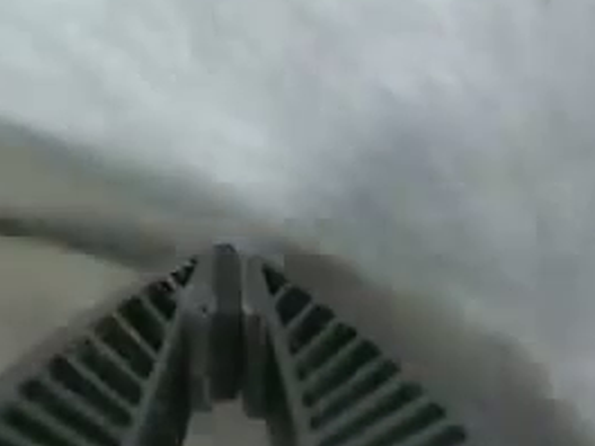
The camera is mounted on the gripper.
Question: what depth is the spot at (587, 7) at
Report lengths in millimeters. Digits only.
Answer: 172

Question: what is distance of the spot at (327, 411) to the camera
Report lengths in millimeters. Digits only.
Answer: 106

Question: In terms of depth, which comes first from the camera: the spot at (46, 136) or the spot at (386, 375)?
Answer: spot at (386, 375)

